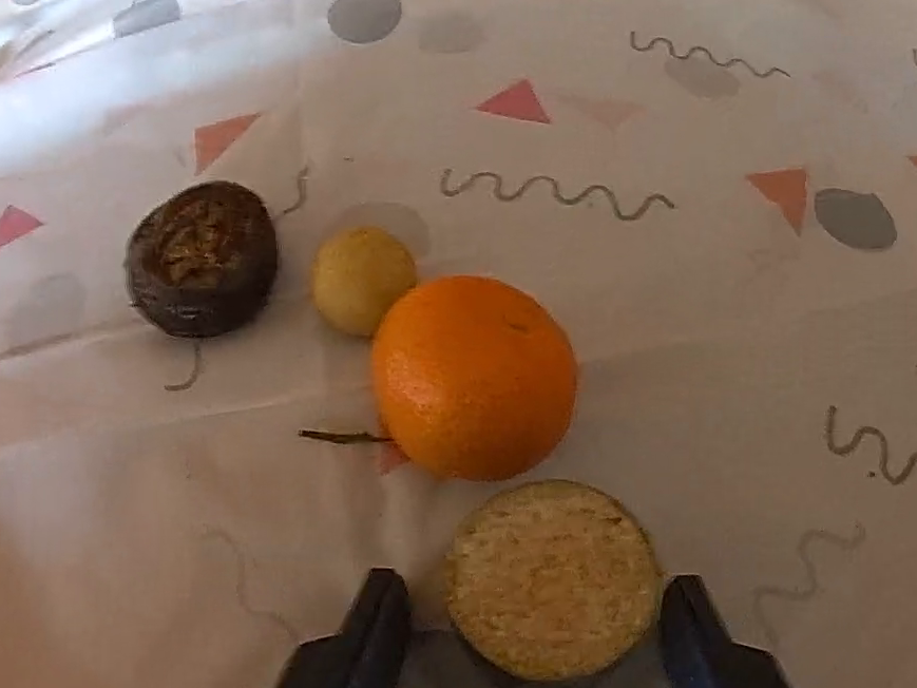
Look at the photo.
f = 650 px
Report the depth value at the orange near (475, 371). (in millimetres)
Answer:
113
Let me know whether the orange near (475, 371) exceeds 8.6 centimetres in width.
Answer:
No.
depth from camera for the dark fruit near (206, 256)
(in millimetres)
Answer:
136
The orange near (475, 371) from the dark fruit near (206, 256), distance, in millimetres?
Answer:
77
